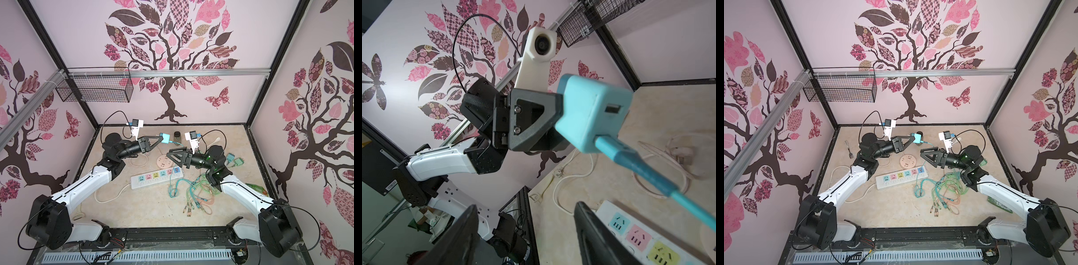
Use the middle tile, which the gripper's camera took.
Looking through the camera, the white power strip at (641, 238) is about 28.3 cm away.
The horizontal offset in the image from the tool tip to the white power strip at (641, 238) is 22.3 cm to the right.
